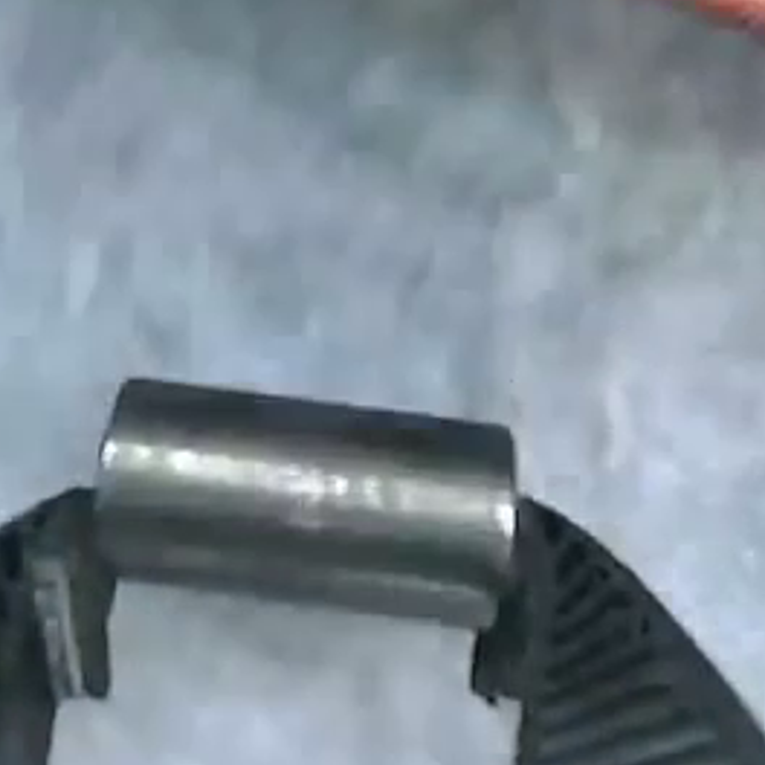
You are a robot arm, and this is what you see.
The distance between the lens and the short dark grey metal sleeve near 227,491 is 4 in.
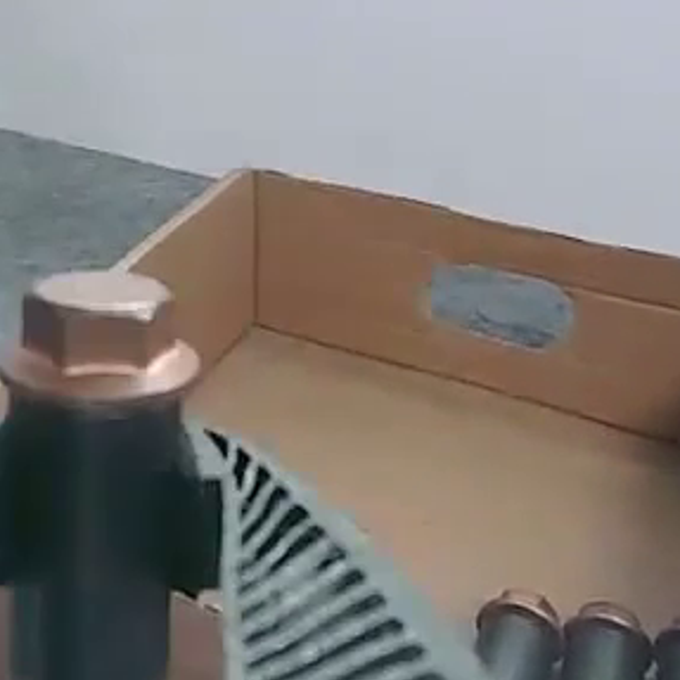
The distance between the lens and the cardboard box is 13 in.
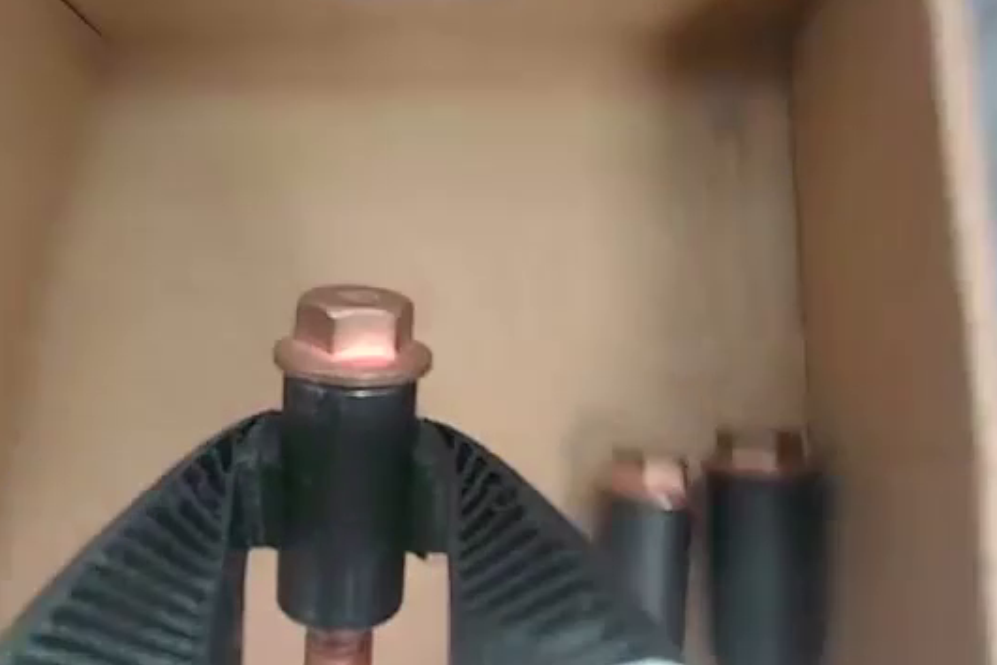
The distance between the lens and the shallow brown cardboard box is 8 in.
